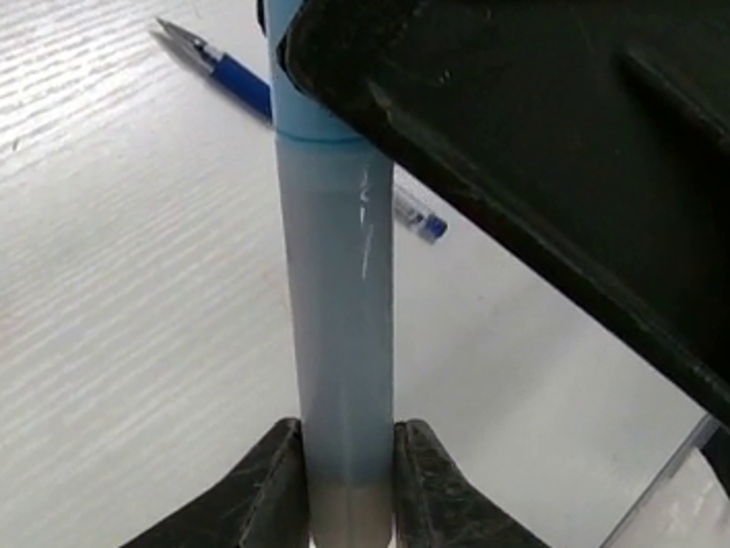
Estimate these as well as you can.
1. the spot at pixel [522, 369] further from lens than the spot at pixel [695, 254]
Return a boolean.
true
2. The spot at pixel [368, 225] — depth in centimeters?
Roughly 10.8 centimeters from the viewpoint.
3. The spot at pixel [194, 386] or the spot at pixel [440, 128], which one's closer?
The spot at pixel [440, 128] is closer to the camera.
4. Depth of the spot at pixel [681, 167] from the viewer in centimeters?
Its depth is about 8.8 centimeters.
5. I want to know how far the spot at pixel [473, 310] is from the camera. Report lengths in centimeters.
The spot at pixel [473, 310] sits about 35.0 centimeters away.
